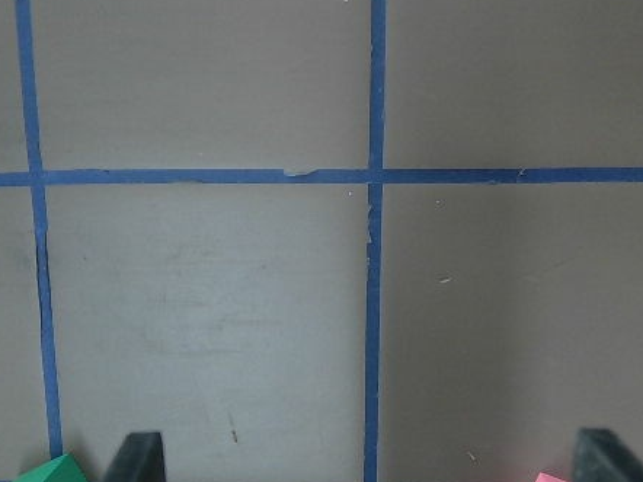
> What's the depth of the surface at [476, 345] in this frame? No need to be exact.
484mm.
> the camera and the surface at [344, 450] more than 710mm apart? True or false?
false
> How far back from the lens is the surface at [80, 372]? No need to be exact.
Maybe 497mm.
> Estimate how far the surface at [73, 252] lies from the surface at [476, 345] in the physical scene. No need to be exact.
That's roughly 296mm.
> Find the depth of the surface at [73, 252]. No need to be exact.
Roughly 485mm.
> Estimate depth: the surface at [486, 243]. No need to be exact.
About 474mm from the camera.
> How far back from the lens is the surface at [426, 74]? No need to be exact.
Maybe 460mm.
